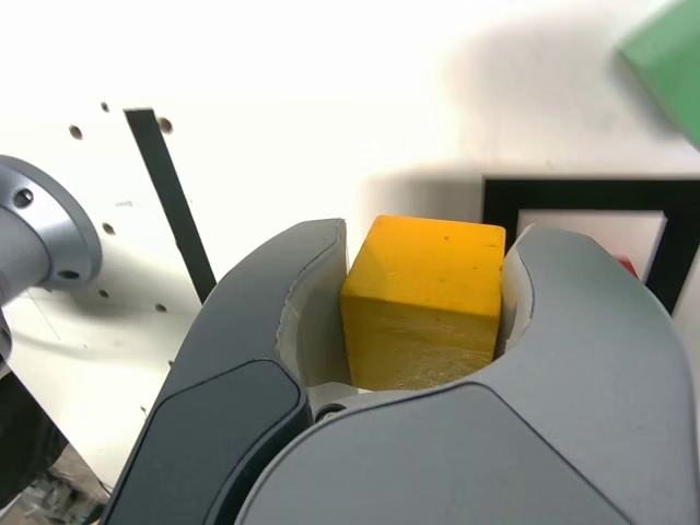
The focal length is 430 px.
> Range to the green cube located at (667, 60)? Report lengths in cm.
Its depth is about 13.1 cm.
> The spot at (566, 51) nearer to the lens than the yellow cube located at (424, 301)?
No
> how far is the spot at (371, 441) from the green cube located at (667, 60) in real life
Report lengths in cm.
The distance is about 14.9 cm.
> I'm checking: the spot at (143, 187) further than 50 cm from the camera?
No
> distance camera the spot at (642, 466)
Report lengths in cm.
The spot at (642, 466) sits about 5.2 cm away.
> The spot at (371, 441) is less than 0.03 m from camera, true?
No
